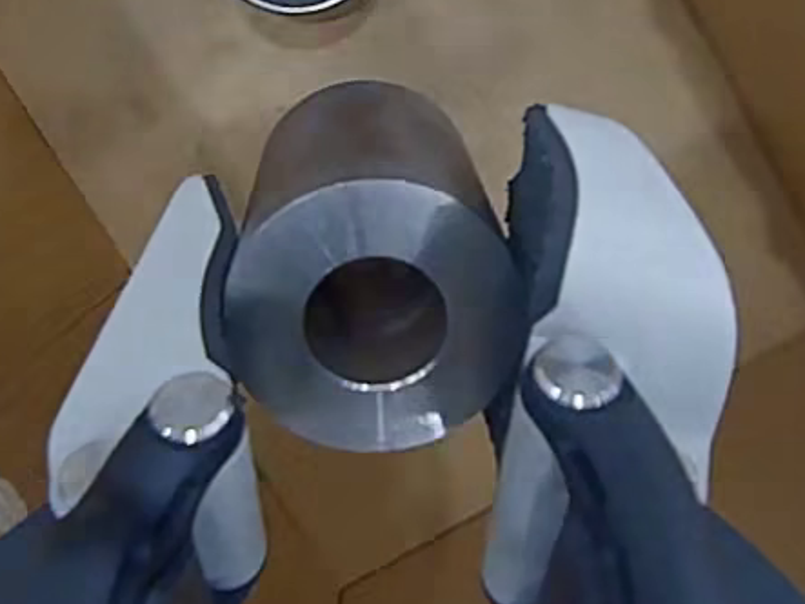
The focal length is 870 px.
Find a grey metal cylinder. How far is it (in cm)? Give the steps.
Location: (373, 290)
Opposite edges: (226, 330), (493, 215)
Apparent size = sqrt((493 - 226)^2 + (330 - 215)^2) = 291 px
Real size ≈ 3.3 cm
Distance = focal length * real size / apparent size = 870 * 3.3 / 291 = 9.9 cm
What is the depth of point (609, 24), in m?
0.298
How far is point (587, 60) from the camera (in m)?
0.300
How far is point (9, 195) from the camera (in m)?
0.258
